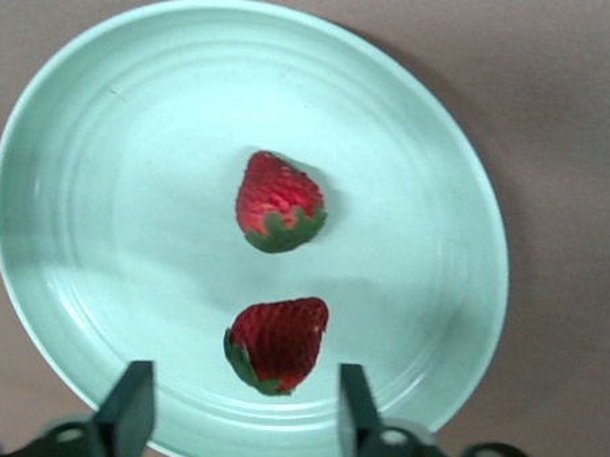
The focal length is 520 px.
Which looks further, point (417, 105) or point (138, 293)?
point (138, 293)

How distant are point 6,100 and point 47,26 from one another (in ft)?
0.129

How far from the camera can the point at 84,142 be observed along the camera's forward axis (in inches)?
7.97

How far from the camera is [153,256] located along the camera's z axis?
8.77 inches

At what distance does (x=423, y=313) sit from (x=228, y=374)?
9.2 centimetres

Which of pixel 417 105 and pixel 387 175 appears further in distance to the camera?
pixel 387 175

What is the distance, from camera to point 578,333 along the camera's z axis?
205mm

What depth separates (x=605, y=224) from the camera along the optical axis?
18.7 cm

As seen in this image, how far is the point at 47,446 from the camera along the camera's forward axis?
4.30 inches

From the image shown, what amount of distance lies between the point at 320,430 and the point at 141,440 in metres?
0.103

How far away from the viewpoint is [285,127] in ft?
0.623

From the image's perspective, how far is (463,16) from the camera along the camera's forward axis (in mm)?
169

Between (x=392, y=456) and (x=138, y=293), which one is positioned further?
(x=138, y=293)

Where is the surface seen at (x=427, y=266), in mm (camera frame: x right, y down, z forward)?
(45, 14, 198)

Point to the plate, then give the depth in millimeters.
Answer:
(112, 151), 205 millimeters

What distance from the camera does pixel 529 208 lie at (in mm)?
190

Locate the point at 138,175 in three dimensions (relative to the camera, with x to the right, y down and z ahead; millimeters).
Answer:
(-68, -21, 209)

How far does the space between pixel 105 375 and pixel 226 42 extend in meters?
0.160
